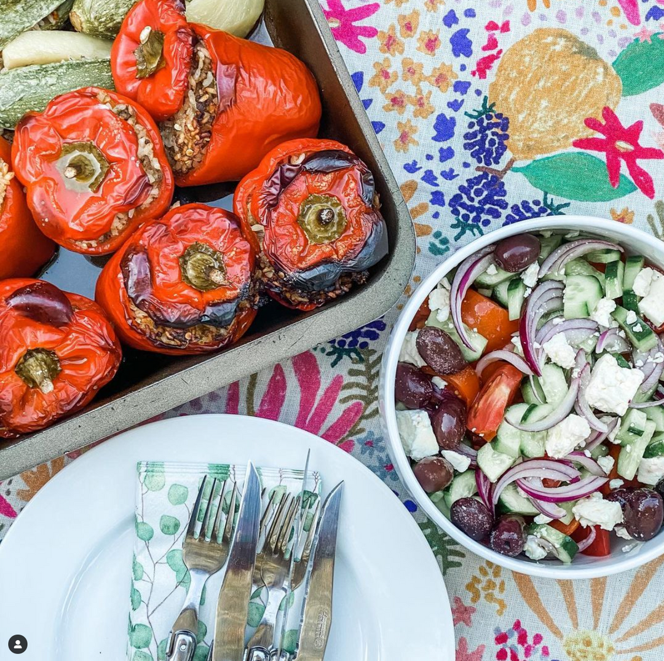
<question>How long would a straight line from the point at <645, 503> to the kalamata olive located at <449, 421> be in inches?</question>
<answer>4.2</answer>
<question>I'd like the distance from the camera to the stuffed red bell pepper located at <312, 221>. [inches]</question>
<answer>20.2</answer>
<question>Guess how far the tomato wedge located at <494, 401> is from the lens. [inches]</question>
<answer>21.4</answer>
